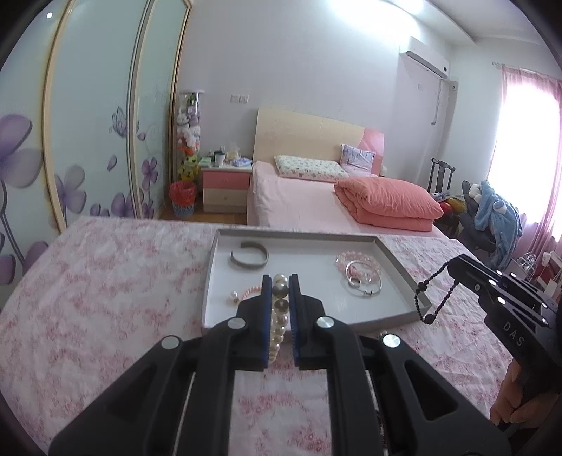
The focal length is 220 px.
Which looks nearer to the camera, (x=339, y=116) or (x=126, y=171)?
(x=126, y=171)

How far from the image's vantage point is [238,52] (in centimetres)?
159.1

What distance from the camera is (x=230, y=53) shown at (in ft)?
5.175

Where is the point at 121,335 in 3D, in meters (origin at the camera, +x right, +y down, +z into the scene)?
(-0.194, 0.130, 0.187)

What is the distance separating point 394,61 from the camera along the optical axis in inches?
69.14

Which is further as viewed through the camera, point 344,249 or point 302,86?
point 302,86

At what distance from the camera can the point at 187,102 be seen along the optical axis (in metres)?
1.639

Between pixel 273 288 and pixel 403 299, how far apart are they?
12.07 inches

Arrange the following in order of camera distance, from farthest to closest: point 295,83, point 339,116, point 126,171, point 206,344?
point 339,116, point 295,83, point 126,171, point 206,344

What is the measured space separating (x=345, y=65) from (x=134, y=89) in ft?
6.779

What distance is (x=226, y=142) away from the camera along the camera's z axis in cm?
206.2

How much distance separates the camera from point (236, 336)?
7.1 cm

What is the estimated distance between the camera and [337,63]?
69.41 inches

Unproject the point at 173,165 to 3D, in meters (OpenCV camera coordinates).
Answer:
(-1.137, -0.676, 2.029)

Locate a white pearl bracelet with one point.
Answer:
(280, 316)

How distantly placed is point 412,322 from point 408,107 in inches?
113.11

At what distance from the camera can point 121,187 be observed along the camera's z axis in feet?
3.636

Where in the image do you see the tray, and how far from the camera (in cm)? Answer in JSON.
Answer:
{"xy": [404, 277], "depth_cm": 33.4}

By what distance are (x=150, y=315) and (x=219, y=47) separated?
2.363 metres
